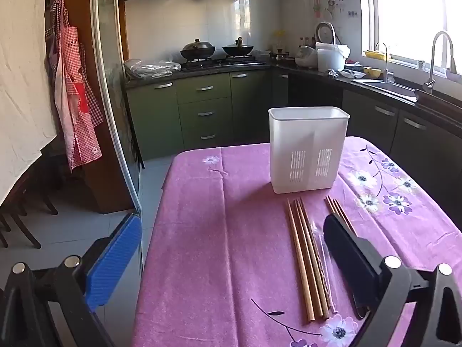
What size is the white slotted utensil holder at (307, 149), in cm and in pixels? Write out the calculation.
Physical span ~ 16.5 cm
Opposite edges: (308, 106), (310, 190)
Apparent span = sqrt((310 - 308)**2 + (190 - 106)**2) = 84 px
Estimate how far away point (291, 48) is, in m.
2.16
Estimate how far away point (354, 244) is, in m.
0.08
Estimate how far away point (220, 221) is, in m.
0.37
